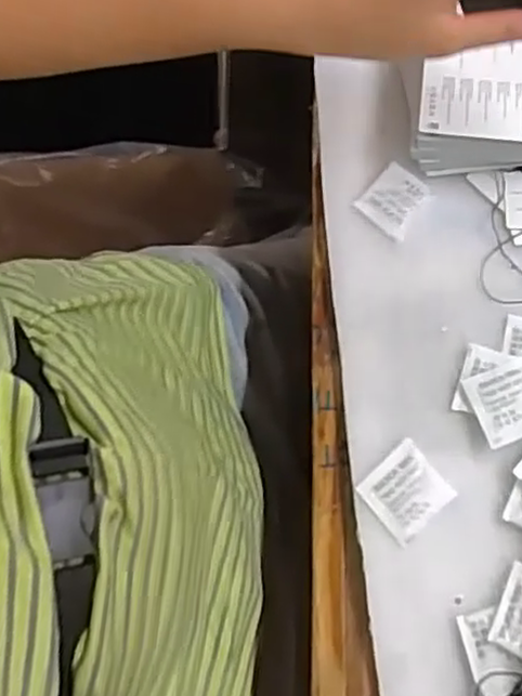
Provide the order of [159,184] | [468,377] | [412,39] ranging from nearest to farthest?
[412,39] → [468,377] → [159,184]

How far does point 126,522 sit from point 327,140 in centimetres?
25.1

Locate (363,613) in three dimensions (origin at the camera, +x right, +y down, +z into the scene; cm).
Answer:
(5.6, 13.4, 41.6)

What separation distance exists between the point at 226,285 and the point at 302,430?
114 millimetres

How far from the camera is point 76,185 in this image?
71.1 cm

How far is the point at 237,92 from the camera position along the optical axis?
67.7 cm

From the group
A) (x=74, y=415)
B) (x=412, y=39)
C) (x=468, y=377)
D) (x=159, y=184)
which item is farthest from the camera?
(x=159, y=184)

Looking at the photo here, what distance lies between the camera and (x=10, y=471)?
0.345m

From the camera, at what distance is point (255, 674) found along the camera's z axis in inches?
18.44

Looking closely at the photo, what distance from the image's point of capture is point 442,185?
462 millimetres

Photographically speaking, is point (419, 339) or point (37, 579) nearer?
point (37, 579)

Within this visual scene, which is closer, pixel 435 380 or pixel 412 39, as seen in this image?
pixel 412 39

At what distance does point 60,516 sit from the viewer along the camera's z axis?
0.354 meters

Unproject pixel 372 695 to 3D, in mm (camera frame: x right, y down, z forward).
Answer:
(59, 169, 408)

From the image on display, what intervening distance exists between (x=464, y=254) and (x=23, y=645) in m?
0.295

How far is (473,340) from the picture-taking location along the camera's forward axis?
436 mm

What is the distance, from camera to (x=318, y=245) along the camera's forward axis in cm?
47.2

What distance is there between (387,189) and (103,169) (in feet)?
1.082

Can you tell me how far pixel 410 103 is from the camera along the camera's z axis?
1.472ft

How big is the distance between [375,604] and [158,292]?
217 mm

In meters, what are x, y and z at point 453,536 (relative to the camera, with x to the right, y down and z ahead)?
(0.104, 0.098, 0.410)

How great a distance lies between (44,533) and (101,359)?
0.313ft
